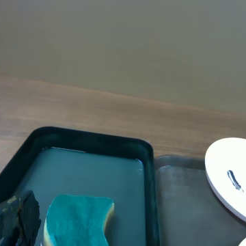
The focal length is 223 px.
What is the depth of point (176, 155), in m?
0.394
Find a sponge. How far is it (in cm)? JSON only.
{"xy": [78, 218], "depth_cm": 23.4}
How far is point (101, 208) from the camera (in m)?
0.250
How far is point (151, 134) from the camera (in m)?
0.473
